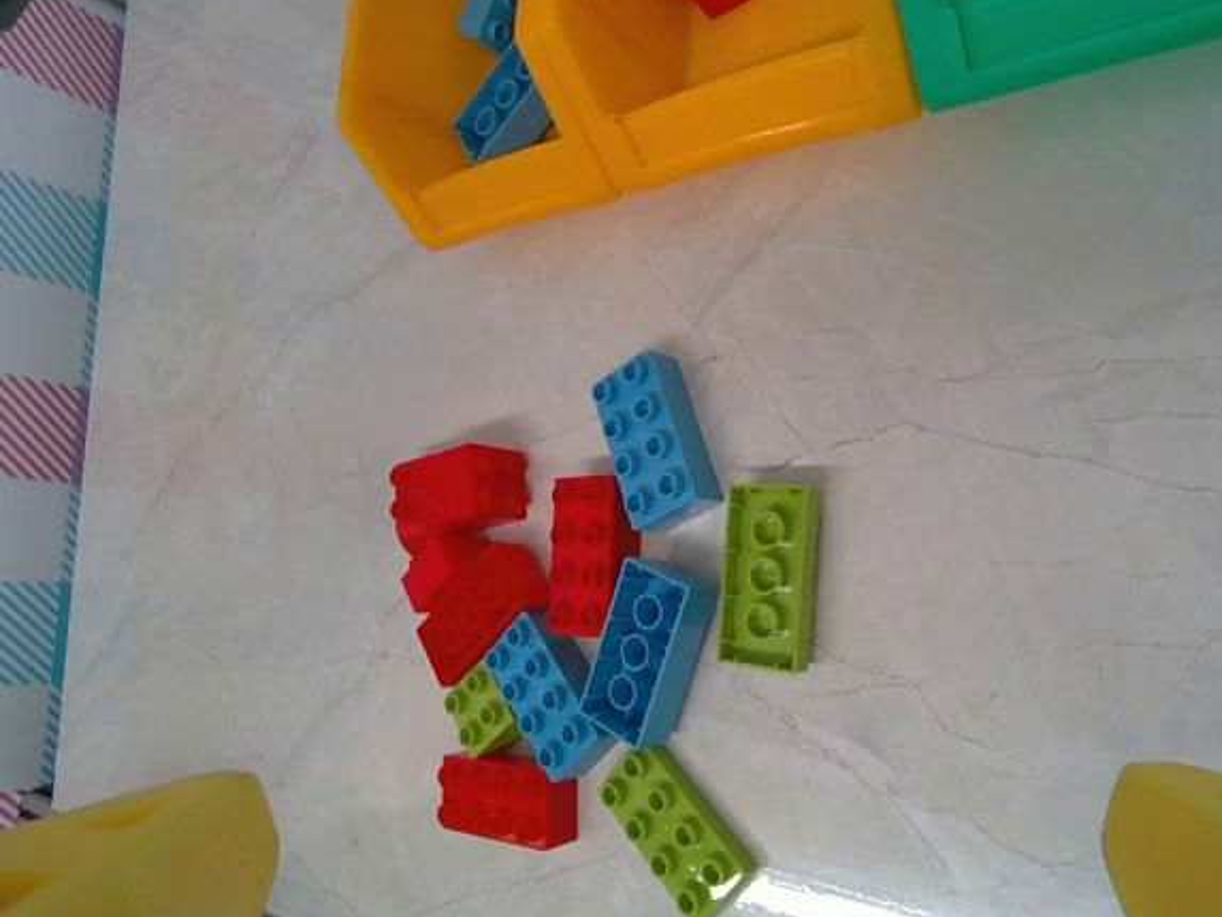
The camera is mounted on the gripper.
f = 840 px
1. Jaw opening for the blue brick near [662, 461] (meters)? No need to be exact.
roughly 0.04 meters
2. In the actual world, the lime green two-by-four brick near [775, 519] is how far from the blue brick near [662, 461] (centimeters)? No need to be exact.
roughly 5 centimeters
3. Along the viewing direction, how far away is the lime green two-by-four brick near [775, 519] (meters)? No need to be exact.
roughly 0.29 meters
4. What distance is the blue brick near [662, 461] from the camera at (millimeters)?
roughly 314 millimeters
